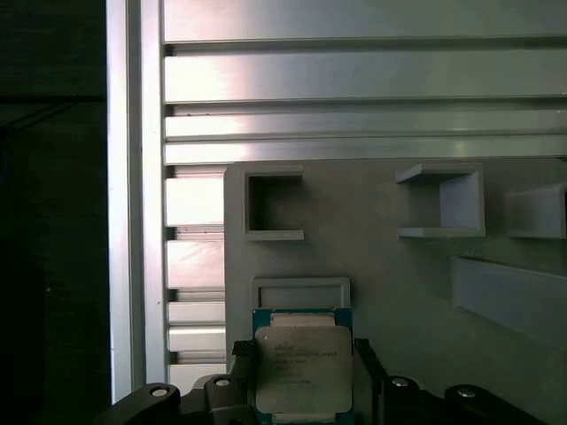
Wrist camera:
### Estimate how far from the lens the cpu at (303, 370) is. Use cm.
15.1

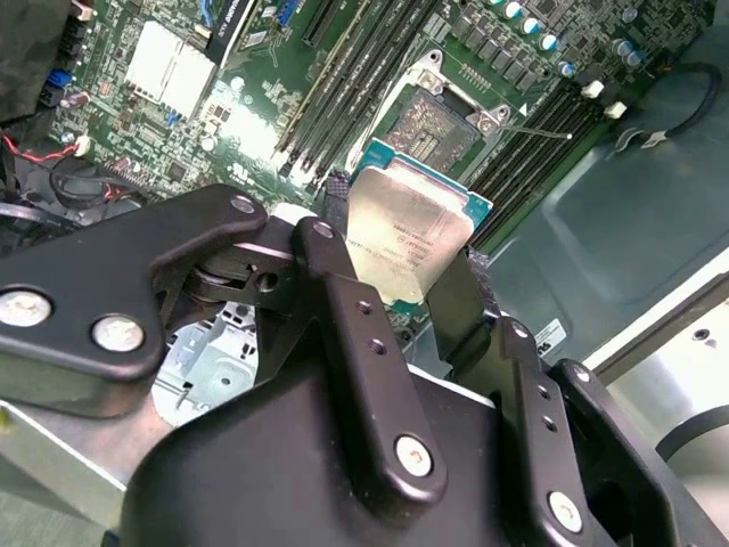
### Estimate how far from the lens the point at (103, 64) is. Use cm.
28.4

